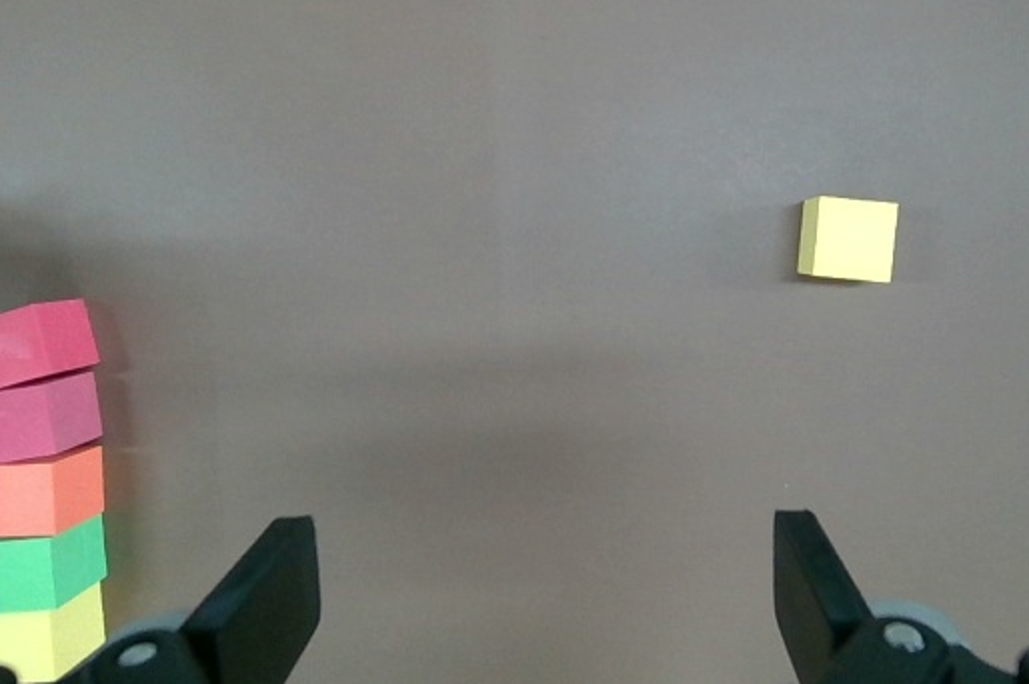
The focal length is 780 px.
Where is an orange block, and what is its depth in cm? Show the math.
Location: (39, 497)
Edge pixels: (36, 461), (50, 535)
Size in the image = √((50 − 36)² + (535 − 461)²) = 75 px
Actual size ≈ 6.4 cm
Depth = focal length × actual size / size in the image = 780 × 6.4 / 75 = 66.6 cm
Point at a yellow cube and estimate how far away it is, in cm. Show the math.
Location: (847, 233)
Edge pixels: (844, 279), (851, 199)
Size in the image = √((851 − 844)² + (279 − 199)²) = 80 px
Actual size ≈ 6.2 cm
Depth = focal length × actual size / size in the image = 780 × 6.2 / 80 = 60.5 cm
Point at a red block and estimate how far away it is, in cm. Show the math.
Location: (43, 341)
Edge pixels: (23, 306), (40, 376)
Size in the image = √((40 − 23)² + (376 − 306)²) = 72 px
Actual size ≈ 5.9 cm
Depth = focal length × actual size / size in the image = 780 × 5.9 / 72 = 63.9 cm
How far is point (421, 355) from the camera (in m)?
0.68
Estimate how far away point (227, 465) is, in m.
0.69
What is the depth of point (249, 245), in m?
0.69
